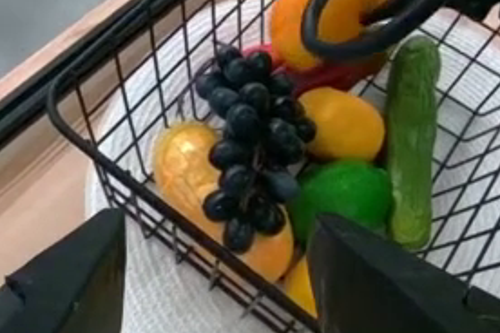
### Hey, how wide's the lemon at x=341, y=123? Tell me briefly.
Approximately 46mm.

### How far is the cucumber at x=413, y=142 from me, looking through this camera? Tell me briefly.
About 381mm from the camera.

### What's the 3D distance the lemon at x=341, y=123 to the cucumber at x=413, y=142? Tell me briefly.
Straight line: 53mm.

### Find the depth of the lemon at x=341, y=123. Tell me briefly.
Around 371mm.

